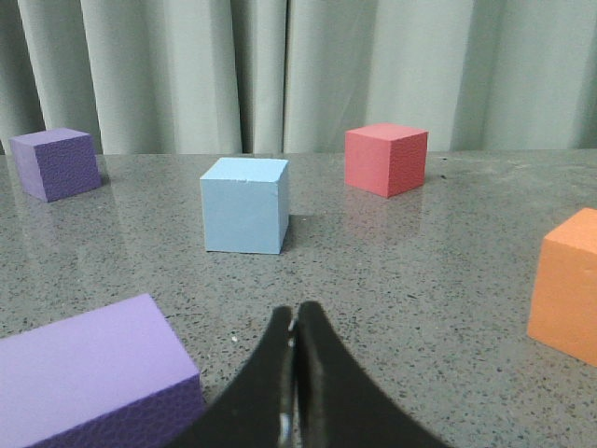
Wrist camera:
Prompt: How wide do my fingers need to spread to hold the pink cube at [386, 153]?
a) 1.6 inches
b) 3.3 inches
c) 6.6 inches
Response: b)

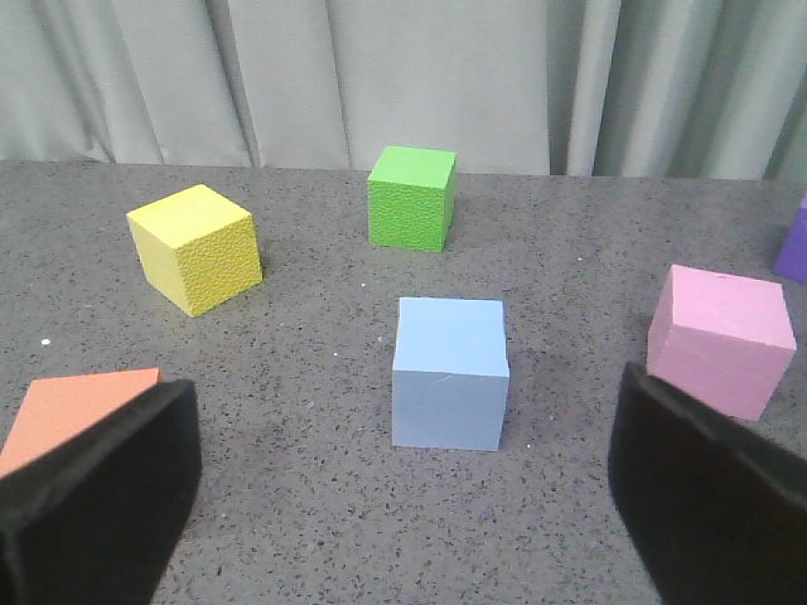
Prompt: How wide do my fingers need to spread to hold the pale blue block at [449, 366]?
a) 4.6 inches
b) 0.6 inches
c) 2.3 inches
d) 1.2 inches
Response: c)

